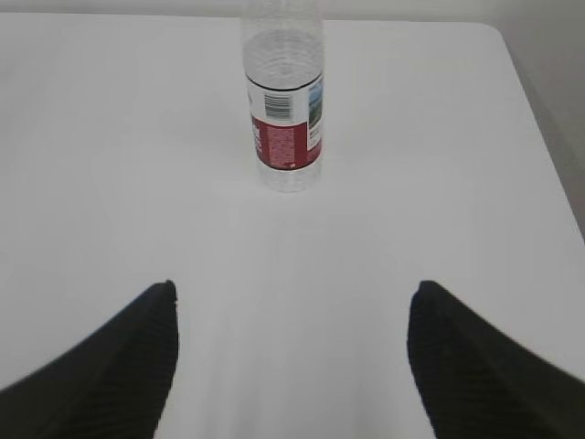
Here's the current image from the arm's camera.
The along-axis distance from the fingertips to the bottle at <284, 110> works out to 249 mm.
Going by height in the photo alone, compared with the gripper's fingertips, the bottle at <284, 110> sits higher.
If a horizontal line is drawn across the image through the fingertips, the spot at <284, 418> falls below it.
